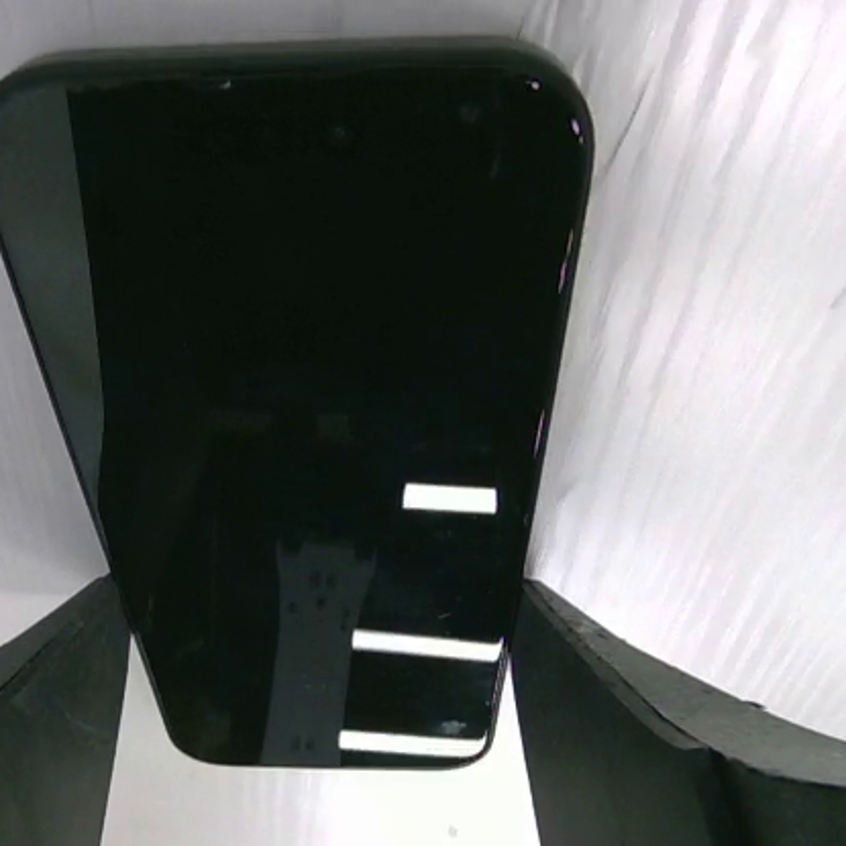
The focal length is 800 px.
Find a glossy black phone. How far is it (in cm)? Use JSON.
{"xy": [290, 259], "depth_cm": 9.7}
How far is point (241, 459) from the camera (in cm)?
11.8
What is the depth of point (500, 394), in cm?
10.9
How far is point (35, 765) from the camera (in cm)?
9.2
